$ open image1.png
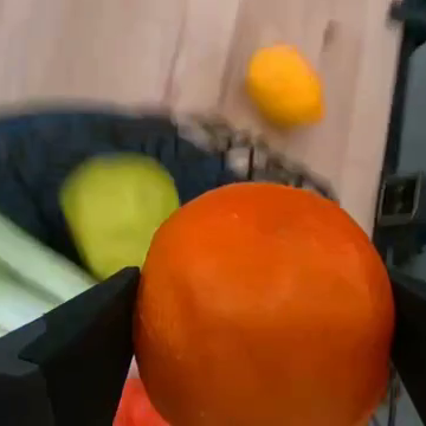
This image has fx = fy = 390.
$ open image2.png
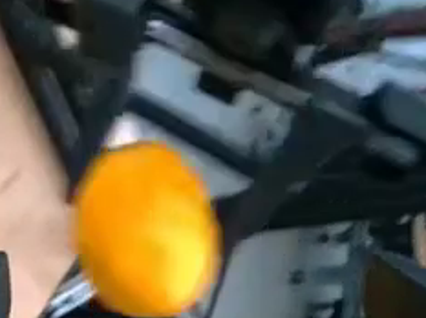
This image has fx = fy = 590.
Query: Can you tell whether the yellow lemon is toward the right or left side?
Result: Left
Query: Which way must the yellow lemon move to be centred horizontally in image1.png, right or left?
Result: Left
